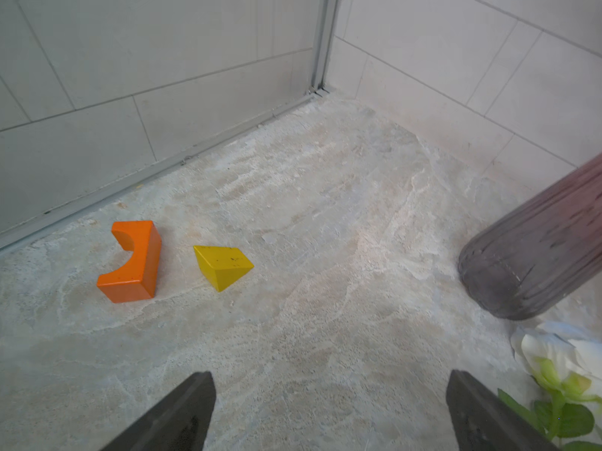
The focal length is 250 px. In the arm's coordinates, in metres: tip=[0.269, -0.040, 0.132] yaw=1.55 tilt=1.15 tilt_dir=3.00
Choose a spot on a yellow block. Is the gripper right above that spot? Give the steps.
Yellow block: pixel (225, 264)
Spot straight below the gripper: (290, 414)
Offset right in the picture ≈ -0.069 m
Offset up in the picture ≈ 0.101 m
Picture right, in the arm's axes = (cos(yaw), sin(yaw)) = (cos(1.55), sin(1.55)) = (0.021, 1.000)
Picture up, in the arm's axes = (-sin(yaw), cos(yaw)) = (-1.000, 0.021)
Move = offset right * picture right + offset up * picture up = -0.069 * (0.021, 1.000) + 0.101 * (-1.000, 0.021) = (-0.102, -0.067) m
Target = tip + move = (0.269, -0.040) + (-0.102, -0.067) = (0.167, -0.107) m
Distance to move = sqrt((-0.102)^2 + (-0.067)^2) = 0.122 m
Lined up (within 0.02 m)? 0.122 >= 0.02, so no
